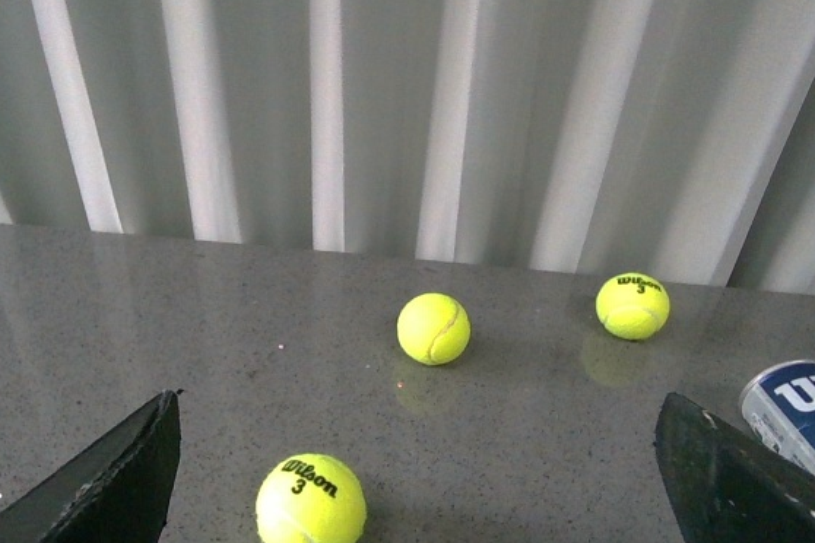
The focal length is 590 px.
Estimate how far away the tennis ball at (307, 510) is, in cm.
35.7
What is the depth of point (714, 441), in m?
0.085
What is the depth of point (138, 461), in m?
0.082
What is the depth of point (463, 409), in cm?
50.0
